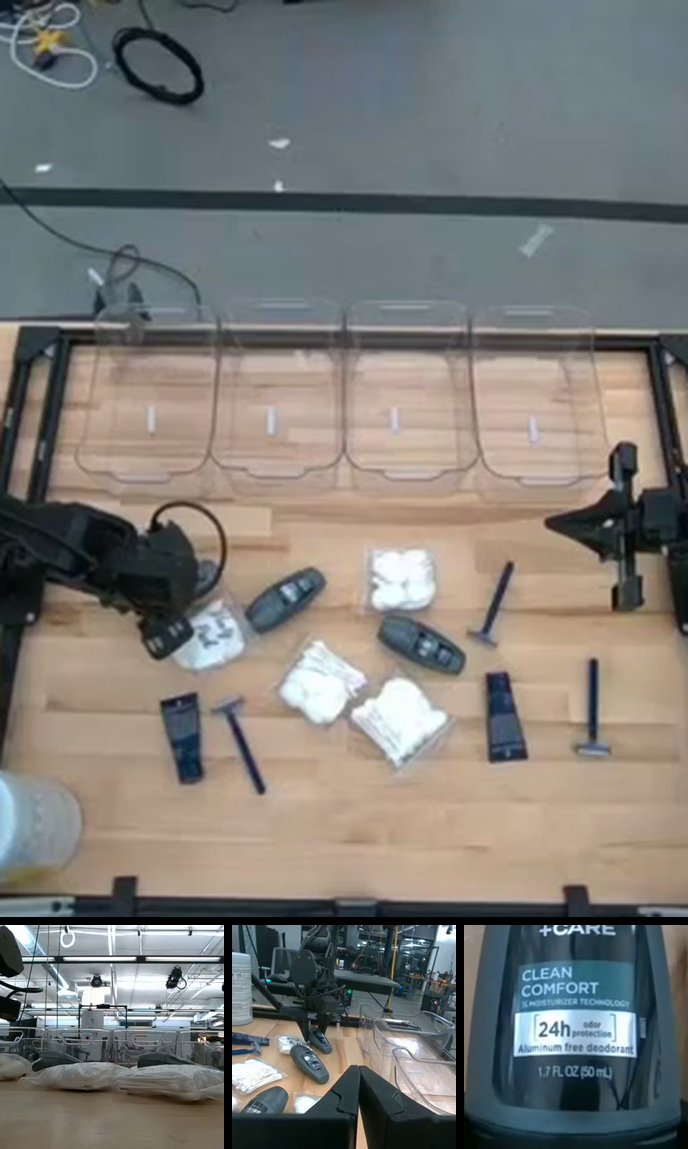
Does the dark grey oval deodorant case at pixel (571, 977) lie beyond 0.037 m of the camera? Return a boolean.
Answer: True
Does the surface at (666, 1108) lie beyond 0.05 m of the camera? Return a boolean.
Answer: True
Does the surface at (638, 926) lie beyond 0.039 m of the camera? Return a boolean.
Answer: True
